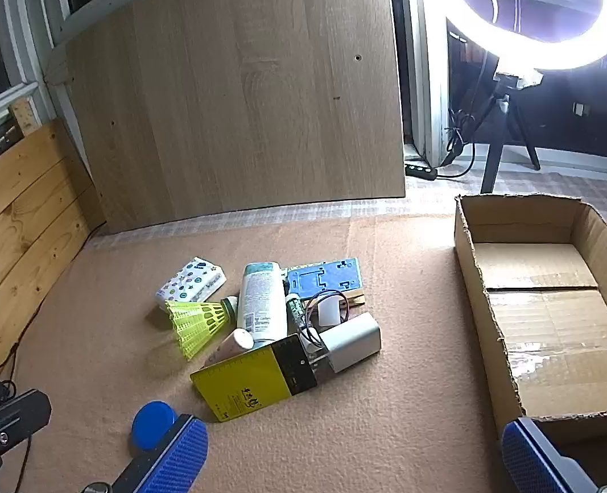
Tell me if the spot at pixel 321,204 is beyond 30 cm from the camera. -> Yes
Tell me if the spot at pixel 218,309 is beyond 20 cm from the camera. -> Yes
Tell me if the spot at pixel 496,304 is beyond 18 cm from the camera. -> Yes
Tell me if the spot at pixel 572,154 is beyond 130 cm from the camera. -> No
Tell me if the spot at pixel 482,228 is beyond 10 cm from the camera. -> Yes
